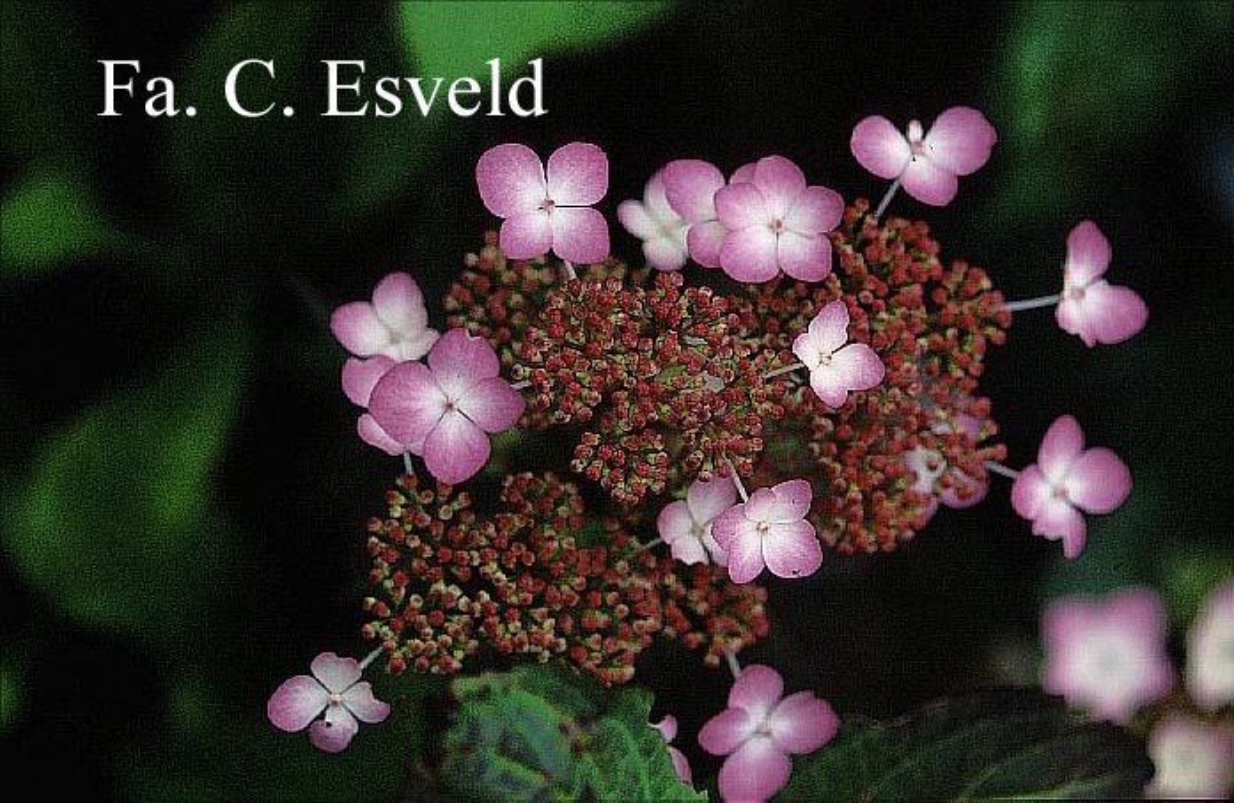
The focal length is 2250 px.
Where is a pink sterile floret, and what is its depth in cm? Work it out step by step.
Pixel: (447, 405)
Edge pixels: (405, 447), (495, 357)
Span in pixels = √((495 − 405)² + (447 − 357)²) = 127 px
Physical span ≈ 2.5 cm
Distance from the camera = focal length × physical span / span in pixels = 2250 × 2.5 / 127 = 44.3 cm
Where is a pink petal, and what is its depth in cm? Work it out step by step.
Pixel: (408, 403)
Edge pixels: (403, 442), (412, 362)
Span in pixels = √((412 − 403)² + (442 − 362)²) = 81 px
Physical span ≈ 1.6 cm
Distance from the camera = focal length × physical span / span in pixels = 2250 × 1.6 / 81 = 44.4 cm
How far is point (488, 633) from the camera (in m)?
0.451
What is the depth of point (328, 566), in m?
0.566
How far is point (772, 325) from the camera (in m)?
0.453
